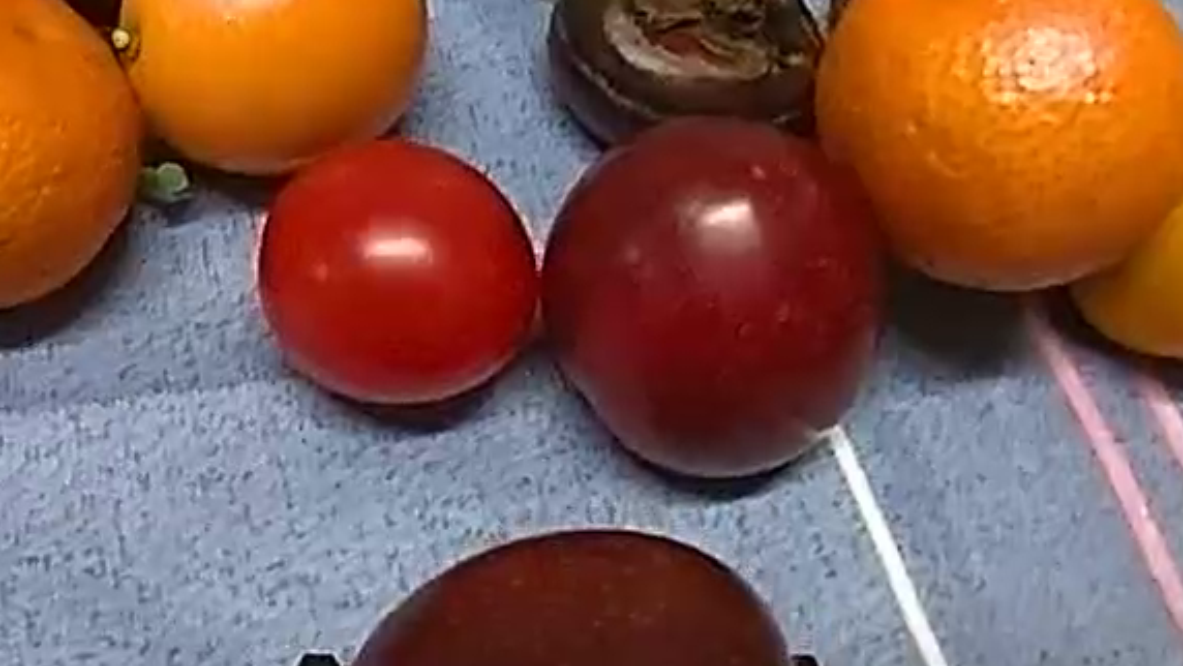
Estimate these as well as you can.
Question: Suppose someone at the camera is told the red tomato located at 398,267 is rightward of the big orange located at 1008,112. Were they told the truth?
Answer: No

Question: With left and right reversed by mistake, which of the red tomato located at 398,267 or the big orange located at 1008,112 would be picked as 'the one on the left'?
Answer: The big orange

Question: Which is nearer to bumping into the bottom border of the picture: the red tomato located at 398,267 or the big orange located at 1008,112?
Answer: The red tomato

